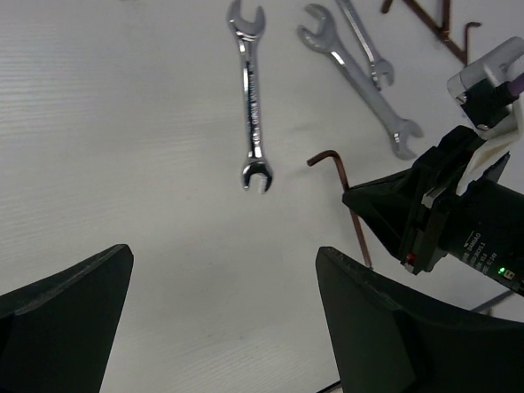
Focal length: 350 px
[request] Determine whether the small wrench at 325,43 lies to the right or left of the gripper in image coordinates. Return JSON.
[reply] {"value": "right"}
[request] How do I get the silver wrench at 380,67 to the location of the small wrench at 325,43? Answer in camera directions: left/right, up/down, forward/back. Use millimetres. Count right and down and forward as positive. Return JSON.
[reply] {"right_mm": -73, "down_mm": -10, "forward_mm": -37}
